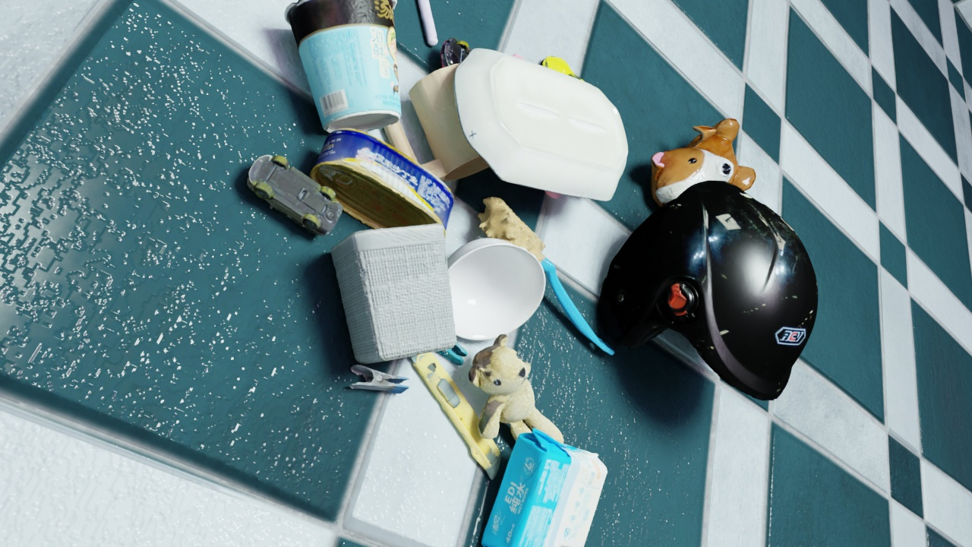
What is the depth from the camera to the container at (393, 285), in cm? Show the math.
Opposite edges: (385, 228), (404, 358)
Physical size across the line of sight ≈ 12.2 cm
Apparent size = sqrt((404 - 385)^2 + (358 - 228)^2) = 131 px
Focal length ≈ 700 px
Depth = focal length * physical size / apparent size = 700 * 12.2 / 131 = 65.2 cm
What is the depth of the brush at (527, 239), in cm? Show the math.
Opposite edges: (479, 214), (614, 353)
Physical size across the line of sight ≈ 22.6 cm
Apparent size = sqrt((614 - 479)^2 + (353 - 214)^2) = 194 px
Depth = focal length * physical size / apparent size = 700 * 22.6 / 194 = 81.5 cm
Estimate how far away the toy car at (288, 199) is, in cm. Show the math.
Opposite edges: (252, 165), (336, 222)
Physical size across the line of sight ≈ 9.5 cm
Apparent size = sqrt((336 - 252)^2 + (222 - 165)^2) = 102 px
Depth = focal length * physical size / apparent size = 700 * 9.5 / 102 = 65.2 cm
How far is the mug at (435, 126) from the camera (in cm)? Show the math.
Opposite edges: (424, 76), (455, 180)
Physical size across the line of sight ≈ 11.9 cm
Apparent size = sqrt((455 - 424)^2 + (180 - 76)^2) = 109 px
Depth = focal length * physical size / apparent size = 700 * 11.9 / 109 = 76.4 cm
